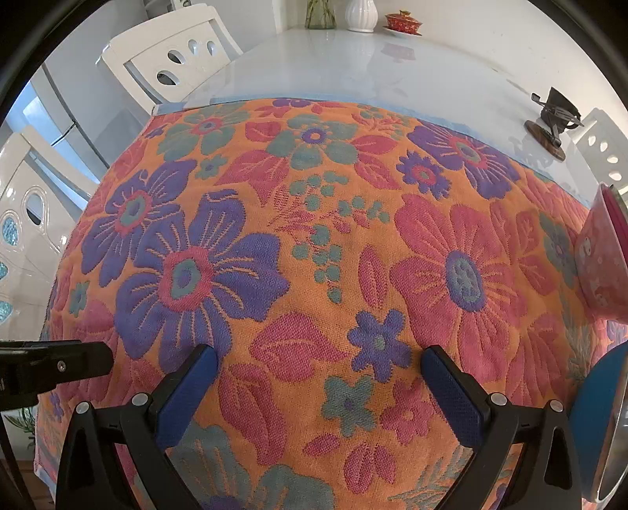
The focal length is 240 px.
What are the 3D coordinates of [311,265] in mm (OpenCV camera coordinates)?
(-2, -4, 112)

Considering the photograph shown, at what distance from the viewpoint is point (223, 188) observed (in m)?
0.130

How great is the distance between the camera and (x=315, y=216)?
12.0 centimetres

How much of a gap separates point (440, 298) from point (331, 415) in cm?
7.6

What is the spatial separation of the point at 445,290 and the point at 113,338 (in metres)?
0.183

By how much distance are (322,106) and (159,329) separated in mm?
203

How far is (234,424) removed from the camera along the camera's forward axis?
8.7cm

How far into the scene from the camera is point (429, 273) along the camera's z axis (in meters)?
0.113

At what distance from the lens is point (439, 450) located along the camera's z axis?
0.264 ft

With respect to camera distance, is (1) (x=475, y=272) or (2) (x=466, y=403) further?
(1) (x=475, y=272)

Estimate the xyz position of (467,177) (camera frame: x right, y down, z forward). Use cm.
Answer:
(10.8, -6.9, 13.4)

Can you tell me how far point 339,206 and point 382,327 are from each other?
2.57 inches

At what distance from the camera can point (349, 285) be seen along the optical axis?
11.0 centimetres

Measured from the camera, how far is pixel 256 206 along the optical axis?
123mm

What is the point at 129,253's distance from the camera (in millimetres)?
115

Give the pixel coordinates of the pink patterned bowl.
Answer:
[601,259]

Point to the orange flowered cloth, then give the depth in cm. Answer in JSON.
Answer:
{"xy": [314, 243], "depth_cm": 11.5}

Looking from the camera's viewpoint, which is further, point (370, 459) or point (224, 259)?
point (224, 259)

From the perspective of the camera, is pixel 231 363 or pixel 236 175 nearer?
pixel 231 363
